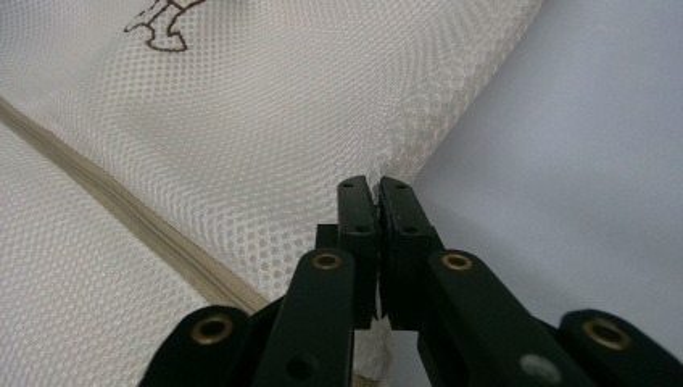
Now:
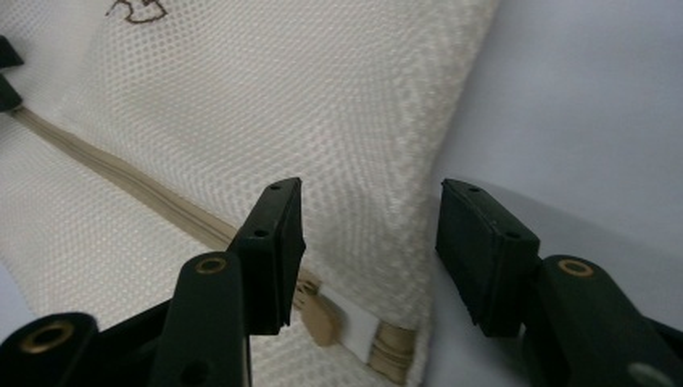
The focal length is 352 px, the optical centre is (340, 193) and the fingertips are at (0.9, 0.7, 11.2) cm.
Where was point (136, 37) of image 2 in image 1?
[151, 62]
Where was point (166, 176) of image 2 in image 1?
[148, 193]
